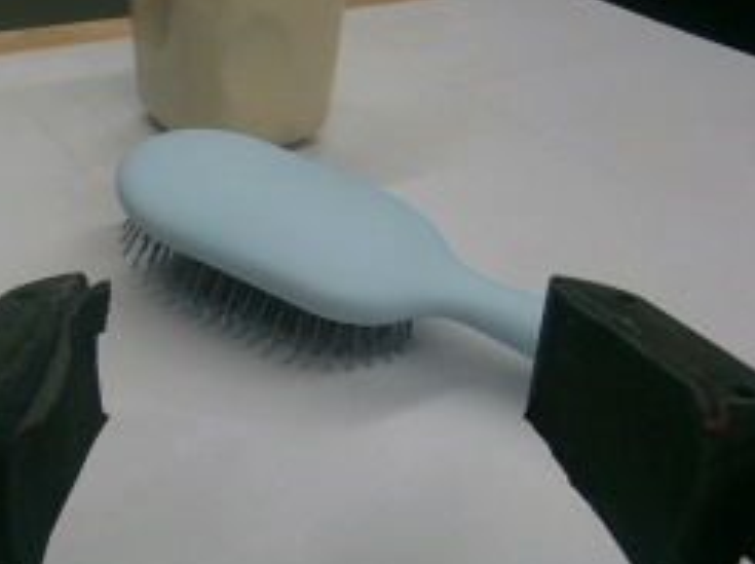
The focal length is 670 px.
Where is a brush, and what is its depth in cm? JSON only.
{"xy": [300, 257], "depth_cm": 20.6}
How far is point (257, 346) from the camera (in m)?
0.23
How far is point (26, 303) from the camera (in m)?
0.10
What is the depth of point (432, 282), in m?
0.21
